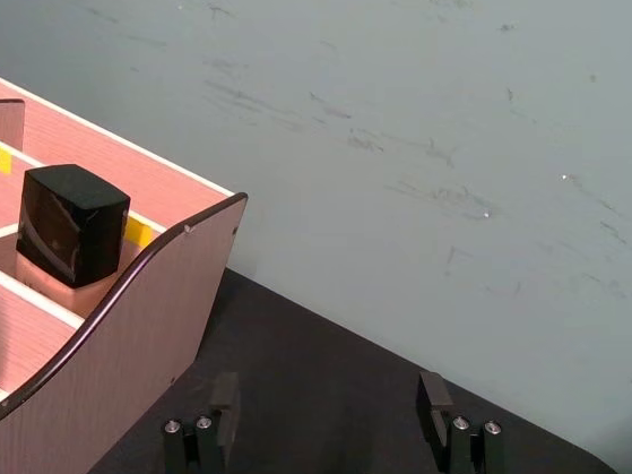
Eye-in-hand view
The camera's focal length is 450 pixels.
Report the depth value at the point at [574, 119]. 323 mm
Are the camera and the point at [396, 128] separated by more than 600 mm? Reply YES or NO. NO
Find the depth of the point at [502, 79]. 329 mm
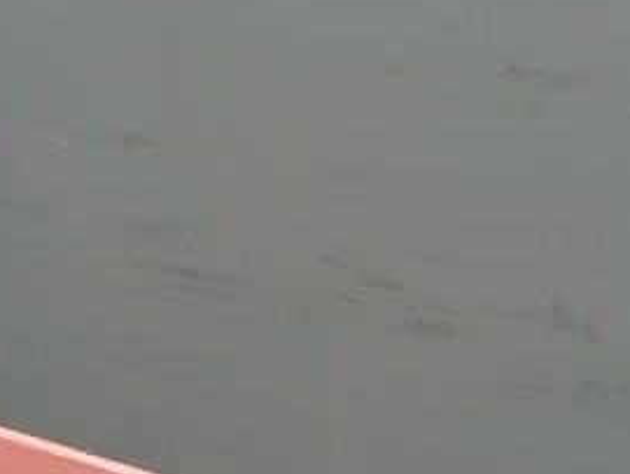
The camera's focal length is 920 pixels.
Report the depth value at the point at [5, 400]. 498 mm
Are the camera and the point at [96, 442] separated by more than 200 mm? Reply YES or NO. YES
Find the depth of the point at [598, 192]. 397 mm
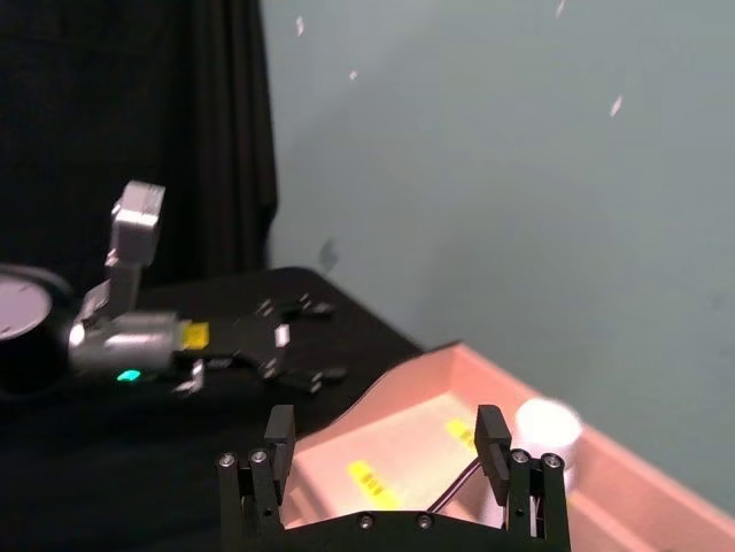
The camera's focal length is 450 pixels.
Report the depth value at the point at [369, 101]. 704 mm
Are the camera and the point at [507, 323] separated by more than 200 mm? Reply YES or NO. YES
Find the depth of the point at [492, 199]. 544 mm
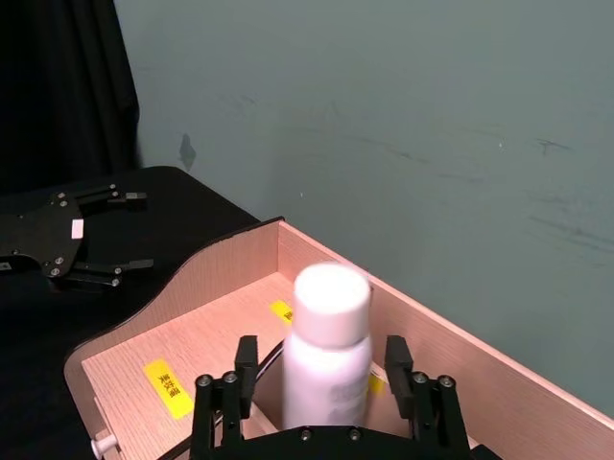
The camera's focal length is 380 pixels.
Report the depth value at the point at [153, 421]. 223 mm
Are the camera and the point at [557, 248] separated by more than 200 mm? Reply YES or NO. YES
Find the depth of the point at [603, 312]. 290 mm
